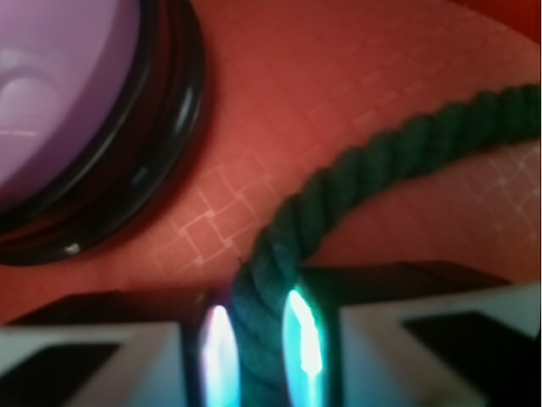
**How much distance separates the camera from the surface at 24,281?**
~8.1cm

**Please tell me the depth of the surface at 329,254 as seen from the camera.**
~7.3cm

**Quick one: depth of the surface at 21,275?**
~8.1cm

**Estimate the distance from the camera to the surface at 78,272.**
~8.1cm

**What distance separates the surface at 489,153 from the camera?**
~7.5cm

